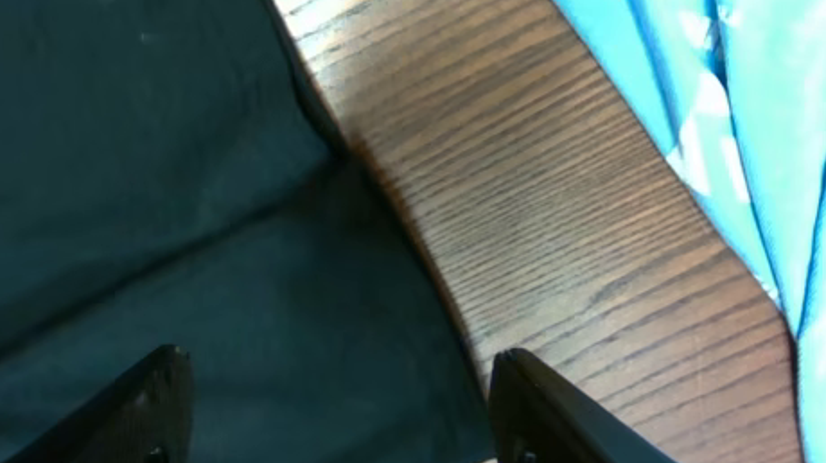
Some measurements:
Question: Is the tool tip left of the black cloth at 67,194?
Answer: nope

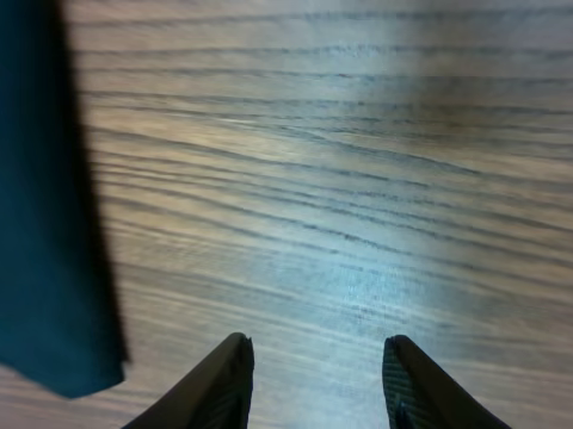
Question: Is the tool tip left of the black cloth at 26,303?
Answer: nope

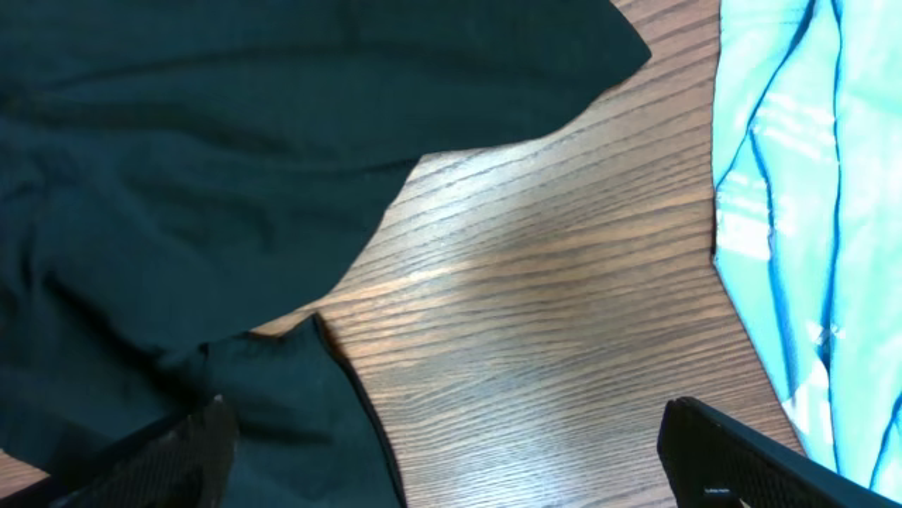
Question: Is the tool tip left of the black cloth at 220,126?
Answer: nope

